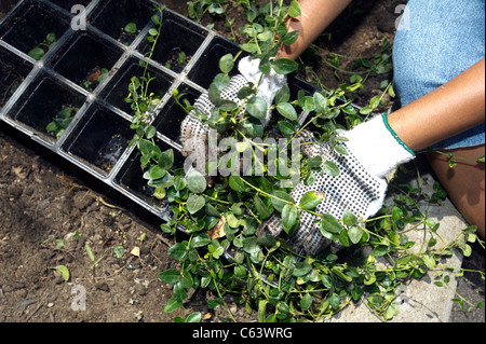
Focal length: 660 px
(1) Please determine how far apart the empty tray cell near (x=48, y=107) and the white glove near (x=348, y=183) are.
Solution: about 373 millimetres
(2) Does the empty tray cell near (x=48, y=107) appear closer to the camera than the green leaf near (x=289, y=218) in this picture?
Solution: no
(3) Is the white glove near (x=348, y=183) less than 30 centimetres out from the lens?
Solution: no
